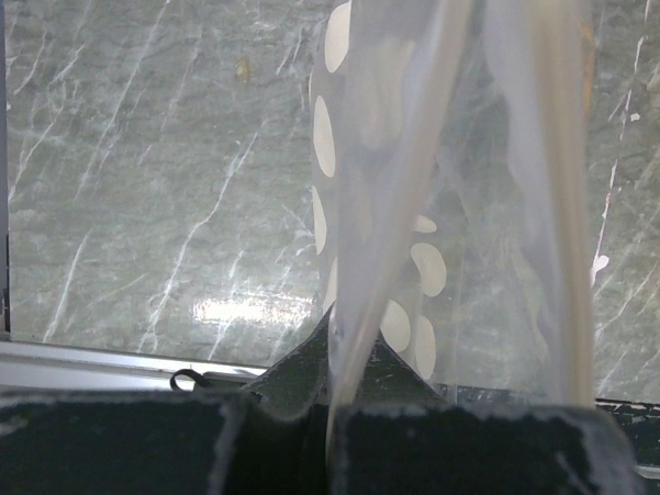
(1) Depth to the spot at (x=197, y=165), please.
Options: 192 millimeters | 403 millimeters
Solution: 403 millimeters
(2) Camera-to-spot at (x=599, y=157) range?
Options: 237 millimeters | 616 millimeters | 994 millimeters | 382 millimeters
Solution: 382 millimeters
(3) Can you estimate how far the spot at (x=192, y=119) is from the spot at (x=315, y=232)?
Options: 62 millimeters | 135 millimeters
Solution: 135 millimeters
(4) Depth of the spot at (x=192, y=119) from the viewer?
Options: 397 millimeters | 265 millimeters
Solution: 397 millimeters
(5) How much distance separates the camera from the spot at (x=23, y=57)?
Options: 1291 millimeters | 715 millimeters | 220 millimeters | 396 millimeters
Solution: 396 millimeters
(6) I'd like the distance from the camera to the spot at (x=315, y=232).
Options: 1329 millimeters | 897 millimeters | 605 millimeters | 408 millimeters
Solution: 408 millimeters
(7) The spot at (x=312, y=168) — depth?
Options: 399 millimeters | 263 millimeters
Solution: 399 millimeters
